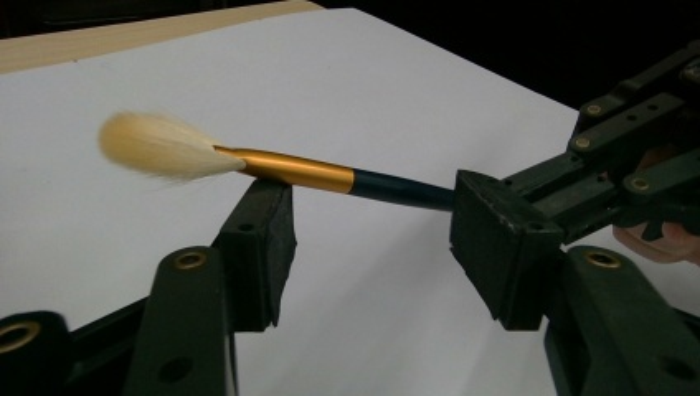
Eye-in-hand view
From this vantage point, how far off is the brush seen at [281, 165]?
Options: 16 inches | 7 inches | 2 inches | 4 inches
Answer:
4 inches
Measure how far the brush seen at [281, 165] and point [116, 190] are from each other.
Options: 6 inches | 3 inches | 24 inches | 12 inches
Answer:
6 inches
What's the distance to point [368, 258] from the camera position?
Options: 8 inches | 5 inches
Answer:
8 inches
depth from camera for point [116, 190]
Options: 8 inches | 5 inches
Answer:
8 inches
